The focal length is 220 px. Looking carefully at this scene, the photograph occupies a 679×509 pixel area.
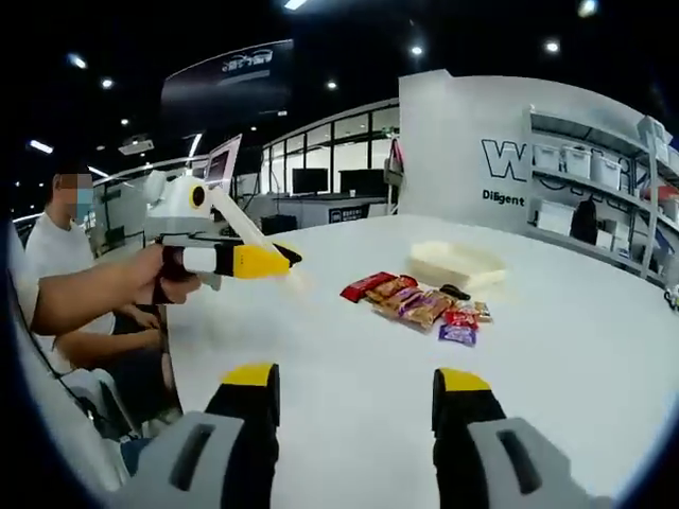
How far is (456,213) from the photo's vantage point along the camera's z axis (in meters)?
2.426

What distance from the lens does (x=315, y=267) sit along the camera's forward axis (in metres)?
0.422

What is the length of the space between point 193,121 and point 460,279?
0.970 m

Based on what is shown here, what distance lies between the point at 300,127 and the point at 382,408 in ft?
17.365

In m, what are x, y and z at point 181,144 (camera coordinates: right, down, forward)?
(-3.904, -2.845, 3.413)

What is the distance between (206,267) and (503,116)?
291.4cm

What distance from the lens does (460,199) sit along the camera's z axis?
2.340 m

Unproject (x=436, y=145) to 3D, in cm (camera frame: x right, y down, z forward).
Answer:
(102.3, -148.7, 227.8)

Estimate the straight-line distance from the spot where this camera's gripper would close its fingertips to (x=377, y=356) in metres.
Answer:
0.081

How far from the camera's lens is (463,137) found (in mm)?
2053

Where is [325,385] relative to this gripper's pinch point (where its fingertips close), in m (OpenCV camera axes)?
(-0.034, 0.043, 0.041)

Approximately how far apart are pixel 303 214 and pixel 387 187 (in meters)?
1.146

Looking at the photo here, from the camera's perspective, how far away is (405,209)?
279.1 centimetres

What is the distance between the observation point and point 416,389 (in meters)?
0.161

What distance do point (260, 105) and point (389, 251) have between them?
2.172ft

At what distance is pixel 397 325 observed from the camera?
25.1 cm

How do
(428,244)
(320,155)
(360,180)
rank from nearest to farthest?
(428,244) → (360,180) → (320,155)

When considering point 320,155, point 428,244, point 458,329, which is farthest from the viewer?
point 320,155

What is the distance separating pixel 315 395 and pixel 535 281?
0.461 m

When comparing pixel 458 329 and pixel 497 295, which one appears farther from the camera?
pixel 497 295

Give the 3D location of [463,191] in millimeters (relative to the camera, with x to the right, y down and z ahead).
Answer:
(1306, -907, 2291)

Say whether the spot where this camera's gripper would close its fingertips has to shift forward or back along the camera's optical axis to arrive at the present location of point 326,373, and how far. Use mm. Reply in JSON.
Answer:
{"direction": "forward", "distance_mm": 54}

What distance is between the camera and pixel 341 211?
230.0 centimetres

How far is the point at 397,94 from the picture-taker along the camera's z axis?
2.760 meters

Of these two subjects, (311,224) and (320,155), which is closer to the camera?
(311,224)

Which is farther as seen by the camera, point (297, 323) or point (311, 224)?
point (311, 224)

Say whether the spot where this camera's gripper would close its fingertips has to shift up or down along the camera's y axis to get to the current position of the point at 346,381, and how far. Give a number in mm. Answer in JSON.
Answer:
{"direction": "down", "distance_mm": 41}
